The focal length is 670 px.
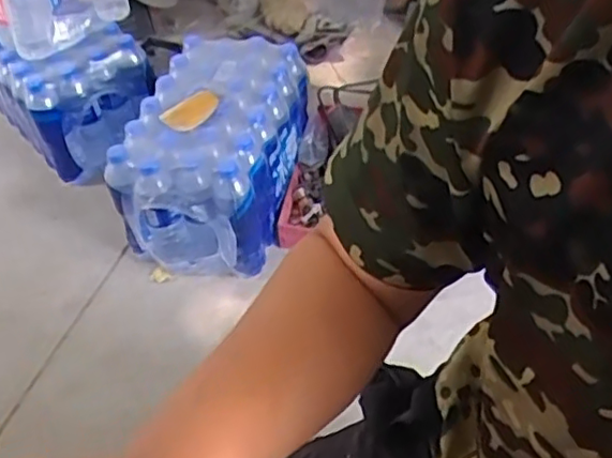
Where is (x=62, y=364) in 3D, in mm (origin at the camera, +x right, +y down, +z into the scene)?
(-373, 208, 1015)

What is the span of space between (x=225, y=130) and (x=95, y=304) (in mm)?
361

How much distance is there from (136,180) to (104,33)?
0.40m

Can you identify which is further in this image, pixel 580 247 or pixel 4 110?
pixel 4 110

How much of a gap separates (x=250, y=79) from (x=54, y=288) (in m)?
0.49

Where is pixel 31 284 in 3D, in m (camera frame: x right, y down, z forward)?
(-0.468, 0.094, 1.126)

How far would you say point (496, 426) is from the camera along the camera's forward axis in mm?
359

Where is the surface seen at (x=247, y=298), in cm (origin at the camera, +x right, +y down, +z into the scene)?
(-10.0, 11.7, 113.1)

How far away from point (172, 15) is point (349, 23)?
0.46m

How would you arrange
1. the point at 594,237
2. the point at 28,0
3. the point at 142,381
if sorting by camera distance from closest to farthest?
1. the point at 594,237
2. the point at 142,381
3. the point at 28,0

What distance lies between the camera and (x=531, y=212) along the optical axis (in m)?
0.28

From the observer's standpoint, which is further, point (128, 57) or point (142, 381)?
point (128, 57)

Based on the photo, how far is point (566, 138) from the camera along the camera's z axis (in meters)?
0.26

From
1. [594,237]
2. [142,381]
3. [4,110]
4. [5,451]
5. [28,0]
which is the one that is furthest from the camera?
[4,110]

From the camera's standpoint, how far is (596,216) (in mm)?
253

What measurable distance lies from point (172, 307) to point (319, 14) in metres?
0.89

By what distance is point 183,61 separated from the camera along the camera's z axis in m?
1.20

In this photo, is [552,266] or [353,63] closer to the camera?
[552,266]

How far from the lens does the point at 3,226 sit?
1207 millimetres

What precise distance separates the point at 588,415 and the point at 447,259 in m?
0.11

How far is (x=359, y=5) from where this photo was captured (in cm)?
165.3

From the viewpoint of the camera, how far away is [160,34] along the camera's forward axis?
168.1cm

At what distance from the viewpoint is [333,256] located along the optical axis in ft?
1.31
